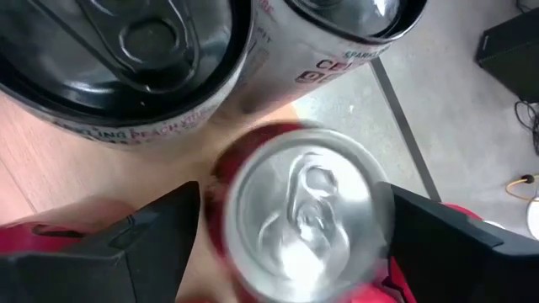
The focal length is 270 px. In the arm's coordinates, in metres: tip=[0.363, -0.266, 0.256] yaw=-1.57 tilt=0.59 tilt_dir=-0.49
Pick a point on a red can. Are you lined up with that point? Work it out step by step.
Red can: at (304, 209)
Where the gripper would land: (293, 195)
Offset right in the image ≈ -0.010 m, after correcting for the viewing angle (in raw pixels, the point is right of the landing spot)
Offset up in the image ≈ -0.004 m
Image right, in the arm's axes = (cos(yaw), sin(yaw)) = (cos(-1.57), sin(-1.57)) = (0.001, -1.000)
Image up, in the arm's axes = (-sin(yaw), cos(yaw)) = (1.000, 0.001)
Move = offset right · image right + offset up · image up = -0.010 · (0.001, -1.000) + (-0.004) · (1.000, 0.001) = (-0.004, 0.010) m
Goal = tip + move = (0.363, -0.266) + (-0.004, 0.010) = (0.359, -0.256) m
Length of the move = √((-0.004)² + 0.010²) = 0.011 m
Lined up (within 0.02 m)? 0.011 < 0.02, so yes
